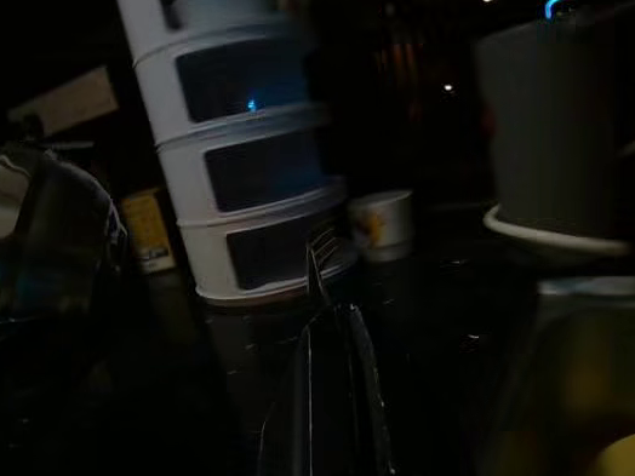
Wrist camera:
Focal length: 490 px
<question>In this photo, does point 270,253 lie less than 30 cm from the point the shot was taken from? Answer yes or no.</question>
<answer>no</answer>
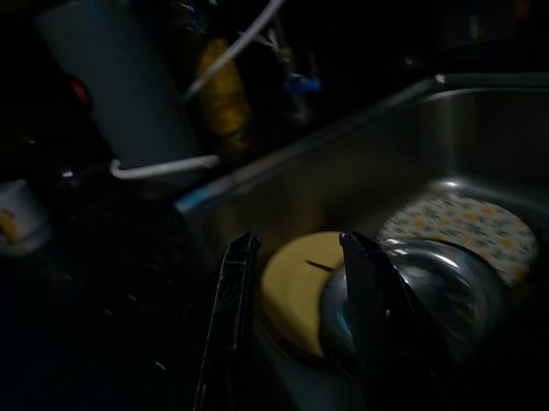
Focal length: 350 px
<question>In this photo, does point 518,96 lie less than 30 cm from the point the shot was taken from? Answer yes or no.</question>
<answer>no</answer>
